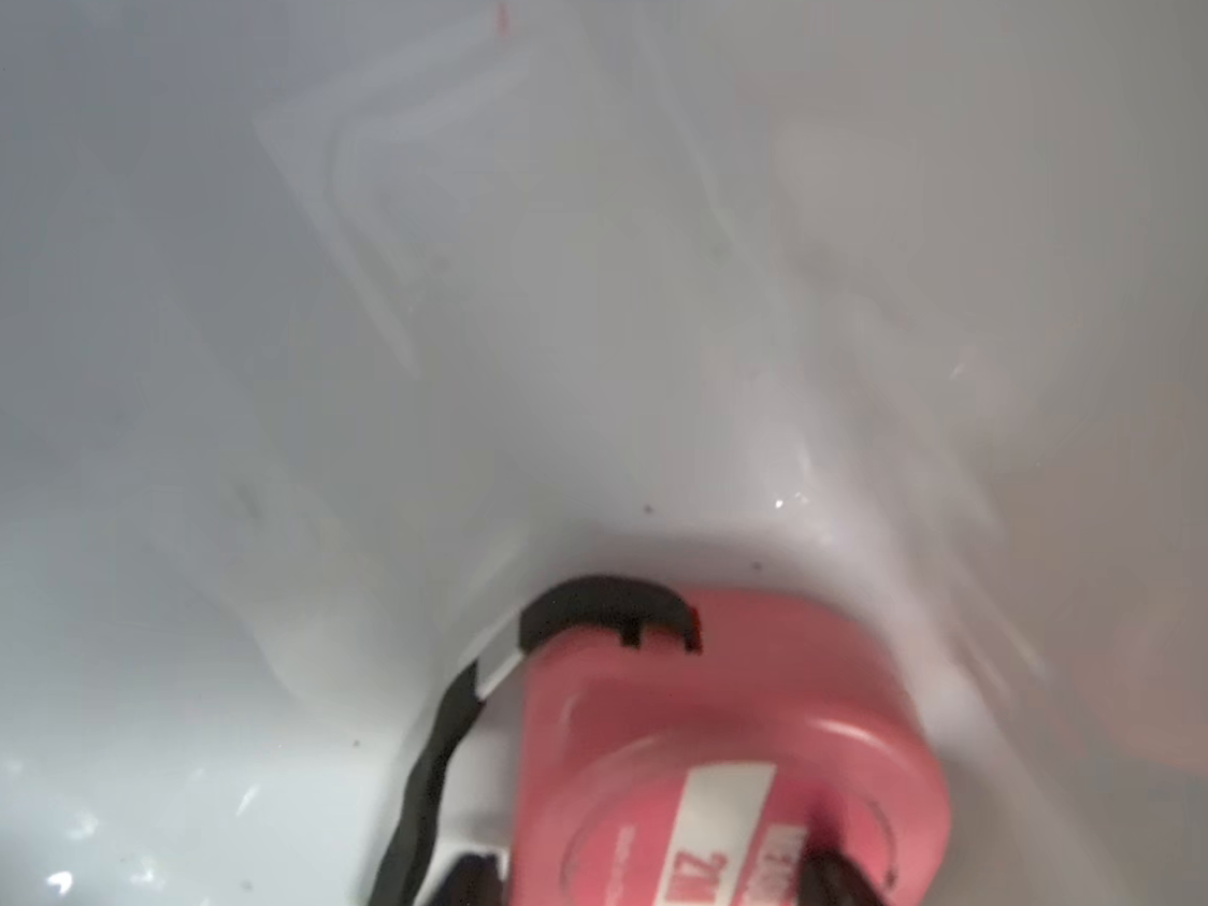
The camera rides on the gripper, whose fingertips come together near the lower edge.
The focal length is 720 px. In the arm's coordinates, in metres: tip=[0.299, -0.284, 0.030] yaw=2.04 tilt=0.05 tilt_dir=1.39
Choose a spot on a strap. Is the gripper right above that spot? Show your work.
Strap: pixel (619, 605)
Going straight down, the gripper lands at: (657, 900)
Error right in the picture ≈ -0.004 m
Error up in the picture ≈ 0.037 m
Picture right, in the arm's axes = (cos(yaw), sin(yaw)) = (cos(2.04), sin(2.04)) = (-0.452, 0.892)
Picture up, in the arm's axes = (-sin(yaw), cos(yaw)) = (-0.892, -0.452)
Move = error right × picture right + error up × picture up = -0.004 × (-0.452, 0.892) + 0.037 × (-0.892, -0.452) = (-0.031, -0.020) m
Goal = tip + move = (0.299, -0.284) + (-0.031, -0.020) = (0.268, -0.304) m
Distance to move = √((-0.031)² + (-0.020)²) = 0.037 m
Lined up (within 0.02 m)? 0.037 ≥ 0.02, so no
